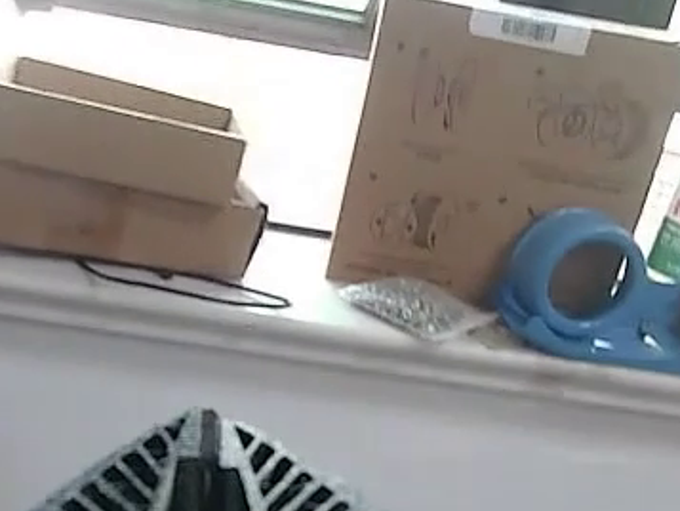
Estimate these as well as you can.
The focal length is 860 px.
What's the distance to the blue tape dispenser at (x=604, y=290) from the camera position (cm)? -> 62.4 cm
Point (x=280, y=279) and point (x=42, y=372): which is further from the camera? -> point (x=280, y=279)
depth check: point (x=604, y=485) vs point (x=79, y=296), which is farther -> point (x=604, y=485)
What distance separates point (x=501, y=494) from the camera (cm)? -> 58.2 cm
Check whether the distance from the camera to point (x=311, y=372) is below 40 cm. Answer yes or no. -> no
